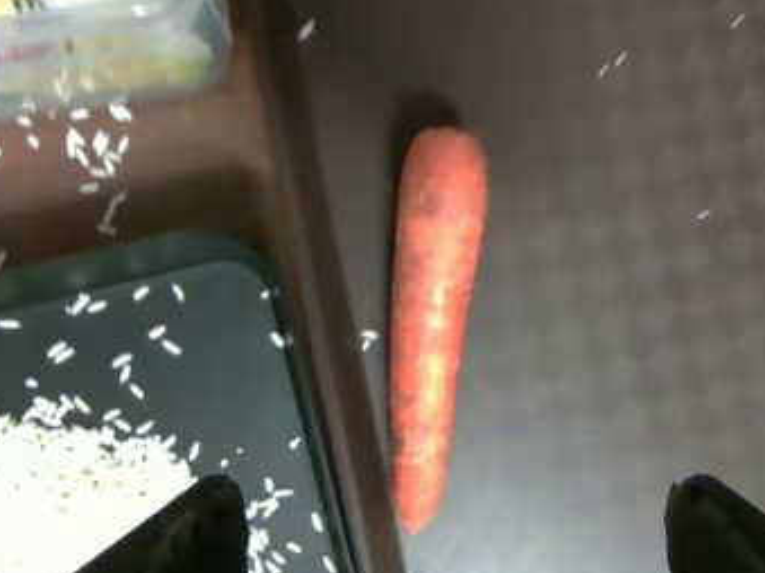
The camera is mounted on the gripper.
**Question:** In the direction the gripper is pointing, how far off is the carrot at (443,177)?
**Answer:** Roughly 5.9 in.

